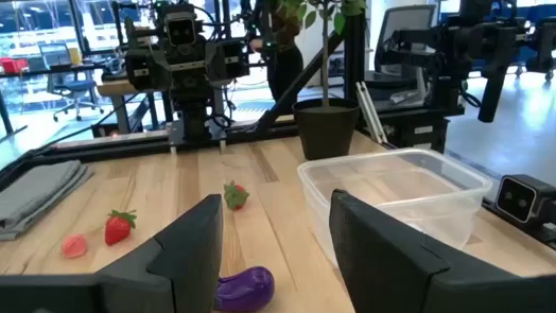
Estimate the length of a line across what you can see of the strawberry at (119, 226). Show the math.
Physical size: about 3.6 cm
Edge pixels: (119, 240), (121, 212)
Apparent size = sqrt((121 - 119)^2 + (240 - 212)^2) = 28 px
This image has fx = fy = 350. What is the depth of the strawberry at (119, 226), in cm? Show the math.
Depth = focal length * physical size / apparent size = 350 * 3.6 / 28 = 45.0 cm
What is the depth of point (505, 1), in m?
0.760
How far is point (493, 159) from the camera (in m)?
2.491
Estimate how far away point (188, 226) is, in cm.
8.0
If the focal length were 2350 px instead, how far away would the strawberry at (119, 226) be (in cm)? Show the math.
Depth = focal length * physical size / apparent size = 2350 * 3.6 / 28 = 302.1 cm
